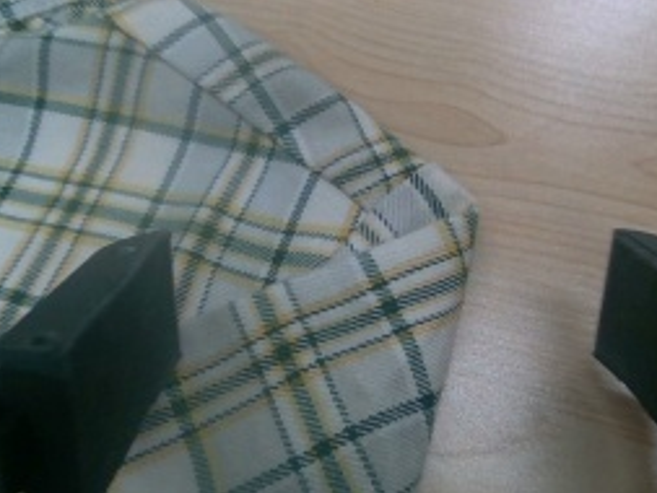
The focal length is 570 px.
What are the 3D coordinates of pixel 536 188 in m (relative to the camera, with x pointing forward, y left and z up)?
(0.121, -0.045, 0.013)

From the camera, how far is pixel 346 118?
124 mm

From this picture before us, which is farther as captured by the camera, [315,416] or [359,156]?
[359,156]

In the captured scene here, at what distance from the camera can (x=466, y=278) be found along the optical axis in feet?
0.350

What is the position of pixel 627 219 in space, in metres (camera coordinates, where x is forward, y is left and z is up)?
(0.117, -0.063, 0.006)

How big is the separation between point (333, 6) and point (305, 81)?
3.5cm

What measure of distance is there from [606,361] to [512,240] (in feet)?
0.096

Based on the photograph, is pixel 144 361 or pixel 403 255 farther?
pixel 403 255

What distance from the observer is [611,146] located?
0.406ft

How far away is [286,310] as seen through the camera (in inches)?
4.12

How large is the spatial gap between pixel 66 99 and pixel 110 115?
0.011 metres

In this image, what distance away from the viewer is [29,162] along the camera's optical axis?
132 mm

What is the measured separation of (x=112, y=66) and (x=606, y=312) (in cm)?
11.5

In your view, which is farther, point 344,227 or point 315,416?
point 344,227

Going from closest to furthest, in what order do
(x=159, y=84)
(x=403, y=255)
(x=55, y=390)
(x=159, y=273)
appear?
1. (x=55, y=390)
2. (x=159, y=273)
3. (x=403, y=255)
4. (x=159, y=84)

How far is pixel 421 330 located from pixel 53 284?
0.250 ft

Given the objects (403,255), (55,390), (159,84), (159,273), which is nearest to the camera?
(55,390)

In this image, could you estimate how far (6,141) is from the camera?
135mm

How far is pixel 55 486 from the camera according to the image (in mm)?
64

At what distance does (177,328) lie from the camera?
10.7 cm

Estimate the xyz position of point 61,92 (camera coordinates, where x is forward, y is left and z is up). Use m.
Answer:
(0.132, 0.063, 0.036)

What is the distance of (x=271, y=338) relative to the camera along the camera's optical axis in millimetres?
103

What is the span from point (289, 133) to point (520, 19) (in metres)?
0.068
